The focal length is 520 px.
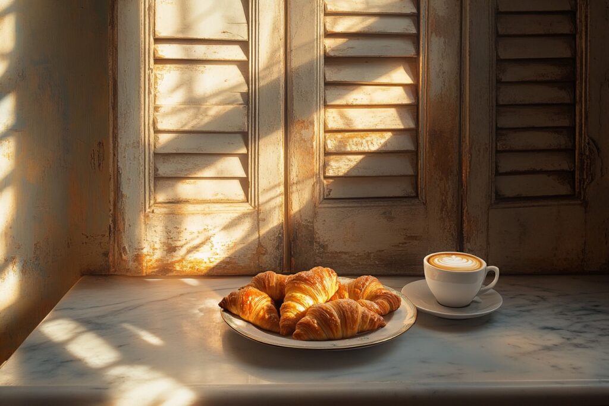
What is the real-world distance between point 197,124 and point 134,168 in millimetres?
186

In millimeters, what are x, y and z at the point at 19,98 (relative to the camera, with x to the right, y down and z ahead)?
(-595, -218, 1097)

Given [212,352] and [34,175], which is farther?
[34,175]

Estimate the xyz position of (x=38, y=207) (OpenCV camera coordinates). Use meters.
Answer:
(-0.59, 0.01, 1.17)

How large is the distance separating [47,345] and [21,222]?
0.31 m

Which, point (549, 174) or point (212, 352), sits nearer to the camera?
point (212, 352)

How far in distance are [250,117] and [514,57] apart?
669 millimetres

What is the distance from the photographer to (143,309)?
43.6 inches

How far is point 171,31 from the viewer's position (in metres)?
1.26

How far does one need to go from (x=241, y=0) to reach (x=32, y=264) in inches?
30.6

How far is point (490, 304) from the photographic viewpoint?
108 centimetres

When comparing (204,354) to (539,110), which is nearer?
(204,354)

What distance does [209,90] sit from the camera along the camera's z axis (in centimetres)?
128

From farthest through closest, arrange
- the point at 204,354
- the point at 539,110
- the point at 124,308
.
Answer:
the point at 539,110
the point at 124,308
the point at 204,354

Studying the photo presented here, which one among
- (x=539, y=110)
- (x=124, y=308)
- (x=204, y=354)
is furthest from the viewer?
(x=539, y=110)

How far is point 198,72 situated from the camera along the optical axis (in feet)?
4.19

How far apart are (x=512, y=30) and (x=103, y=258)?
1165mm

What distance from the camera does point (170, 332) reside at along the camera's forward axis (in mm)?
1001

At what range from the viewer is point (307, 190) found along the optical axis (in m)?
1.31

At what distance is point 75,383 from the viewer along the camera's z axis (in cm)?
81

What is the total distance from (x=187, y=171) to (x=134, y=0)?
0.42 m

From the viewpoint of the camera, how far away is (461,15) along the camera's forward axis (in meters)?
1.30

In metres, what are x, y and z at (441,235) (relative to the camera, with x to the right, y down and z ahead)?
(0.35, 0.08, 1.34)
